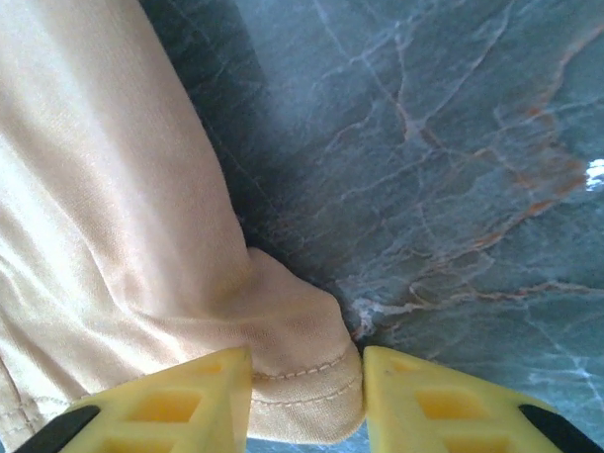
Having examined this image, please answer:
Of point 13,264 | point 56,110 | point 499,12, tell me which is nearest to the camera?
point 499,12

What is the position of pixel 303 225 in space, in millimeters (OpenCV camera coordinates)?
(0, 0, 81)

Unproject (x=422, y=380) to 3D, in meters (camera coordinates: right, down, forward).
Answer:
(0.023, 0.029, 0.073)

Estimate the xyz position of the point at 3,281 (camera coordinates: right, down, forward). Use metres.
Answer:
(-0.089, 0.016, 0.115)

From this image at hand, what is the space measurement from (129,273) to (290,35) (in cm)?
6.2

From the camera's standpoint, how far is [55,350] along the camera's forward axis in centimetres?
12.1

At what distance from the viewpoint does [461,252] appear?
0.073 meters

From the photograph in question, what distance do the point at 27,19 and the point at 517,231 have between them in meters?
0.090

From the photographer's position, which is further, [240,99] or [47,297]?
[47,297]

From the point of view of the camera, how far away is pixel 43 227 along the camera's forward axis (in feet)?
0.310

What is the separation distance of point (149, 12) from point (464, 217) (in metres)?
0.066

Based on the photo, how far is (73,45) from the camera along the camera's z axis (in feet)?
0.200

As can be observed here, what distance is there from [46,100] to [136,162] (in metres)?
0.023

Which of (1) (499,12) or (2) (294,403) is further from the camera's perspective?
(2) (294,403)

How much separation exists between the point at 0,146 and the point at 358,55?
7.7 centimetres

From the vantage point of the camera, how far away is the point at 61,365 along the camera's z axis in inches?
4.86

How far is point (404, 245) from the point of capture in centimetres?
7.6

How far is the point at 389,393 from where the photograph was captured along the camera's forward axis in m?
0.069

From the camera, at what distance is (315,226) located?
8.0cm

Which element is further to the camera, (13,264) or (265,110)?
(13,264)

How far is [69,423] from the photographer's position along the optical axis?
0.197ft

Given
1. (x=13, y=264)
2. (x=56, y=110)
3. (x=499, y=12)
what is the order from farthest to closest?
(x=13, y=264) > (x=56, y=110) > (x=499, y=12)
